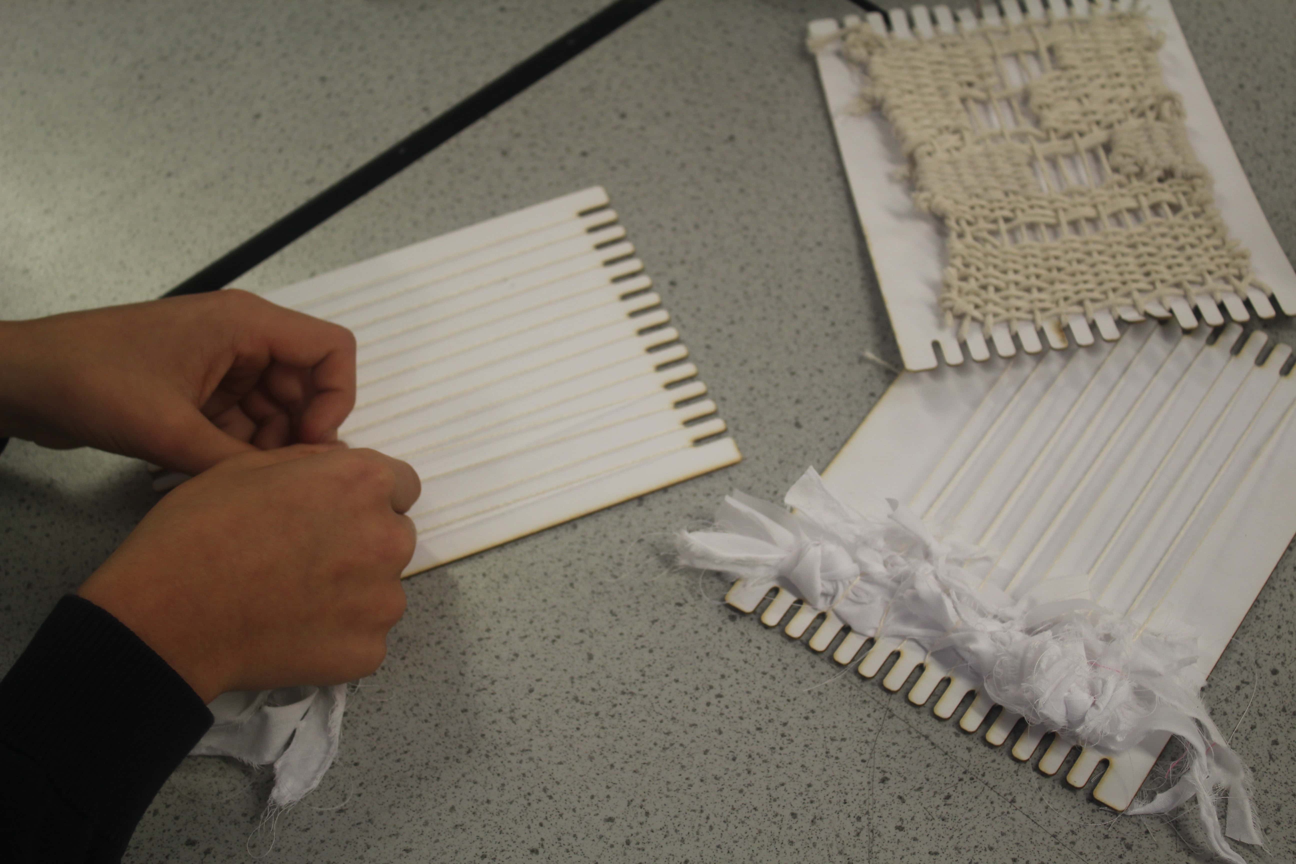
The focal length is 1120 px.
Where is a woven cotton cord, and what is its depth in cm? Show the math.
Position in the image: (1050, 167)
Edges: (852, 23), (1244, 295)
Span in pixels = √((1244 - 852)² + (295 - 23)²) = 477 px
Physical span ≈ 15.5 cm
Distance from the camera = focal length · physical span / span in pixels = 1120 · 15.5 / 477 = 36.4 cm
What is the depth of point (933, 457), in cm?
32.9
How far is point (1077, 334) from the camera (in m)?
0.339
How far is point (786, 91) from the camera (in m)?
0.401
